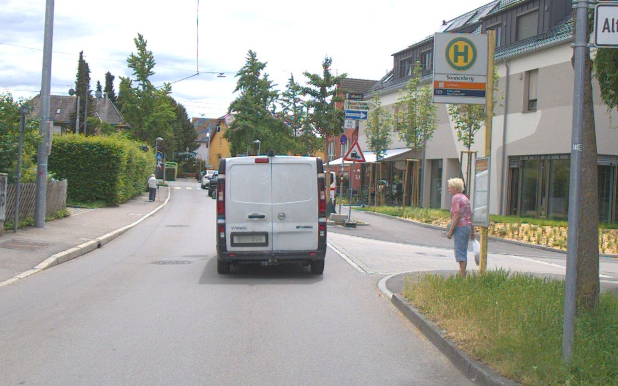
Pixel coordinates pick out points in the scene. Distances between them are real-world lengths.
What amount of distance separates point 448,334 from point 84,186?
26654 mm

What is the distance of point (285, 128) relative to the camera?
7589 centimetres

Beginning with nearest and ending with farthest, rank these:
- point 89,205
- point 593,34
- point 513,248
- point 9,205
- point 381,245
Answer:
point 593,34 < point 9,205 < point 381,245 < point 513,248 < point 89,205

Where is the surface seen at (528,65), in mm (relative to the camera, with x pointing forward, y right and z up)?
(34474, 9562, 5286)

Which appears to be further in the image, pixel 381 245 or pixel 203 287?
pixel 381 245

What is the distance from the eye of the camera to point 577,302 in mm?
7467

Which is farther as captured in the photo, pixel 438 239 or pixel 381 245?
pixel 438 239

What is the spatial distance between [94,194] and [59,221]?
350 inches

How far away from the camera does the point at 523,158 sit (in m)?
34.6

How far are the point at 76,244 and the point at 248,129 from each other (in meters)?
50.3

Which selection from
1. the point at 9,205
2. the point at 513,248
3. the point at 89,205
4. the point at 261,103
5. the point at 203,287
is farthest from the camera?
the point at 261,103

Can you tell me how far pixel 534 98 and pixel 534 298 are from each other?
91.3 feet

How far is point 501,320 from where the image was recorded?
7.40 metres

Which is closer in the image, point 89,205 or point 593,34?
point 593,34

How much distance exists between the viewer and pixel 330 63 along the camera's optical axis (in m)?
31.3

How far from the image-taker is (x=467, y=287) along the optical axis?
353 inches

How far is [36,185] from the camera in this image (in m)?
20.7

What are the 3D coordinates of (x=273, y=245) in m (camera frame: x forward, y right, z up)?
(12.46, -0.56, -0.80)

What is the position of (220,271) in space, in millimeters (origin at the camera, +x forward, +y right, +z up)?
(12999, -1464, -1236)

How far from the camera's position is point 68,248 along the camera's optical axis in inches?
643

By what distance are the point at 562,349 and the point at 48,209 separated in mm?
18483

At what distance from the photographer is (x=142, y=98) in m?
74.7

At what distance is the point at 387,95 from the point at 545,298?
4402 cm
